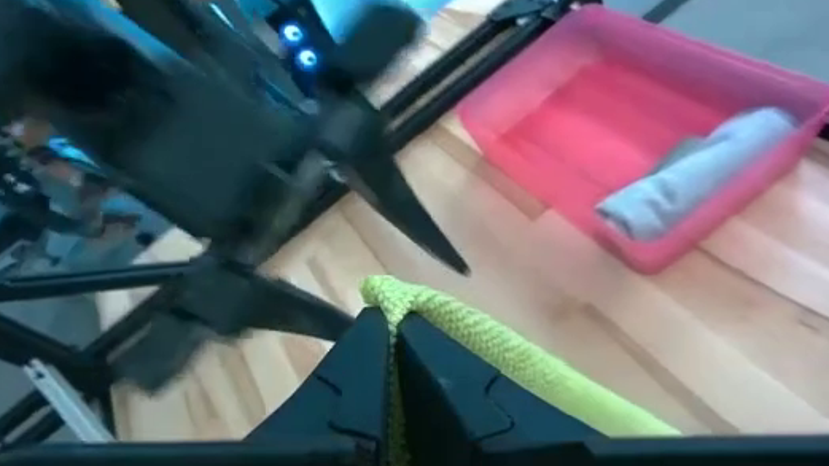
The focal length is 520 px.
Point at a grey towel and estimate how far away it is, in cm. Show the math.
Pixel: (713, 164)
Endpoints: (618, 227), (784, 113)
Size in pixels = √((784 − 618)² + (227 − 113)²) = 201 px
Actual size ≈ 15.3 cm
Distance from the camera = focal length × actual size / size in pixels = 520 × 15.3 / 201 = 39.6 cm
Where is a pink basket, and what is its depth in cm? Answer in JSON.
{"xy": [564, 108], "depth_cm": 57.1}
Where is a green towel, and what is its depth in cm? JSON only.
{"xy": [393, 302], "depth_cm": 10.4}
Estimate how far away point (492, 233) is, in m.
0.530
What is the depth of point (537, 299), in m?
0.471
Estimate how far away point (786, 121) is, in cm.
40.0
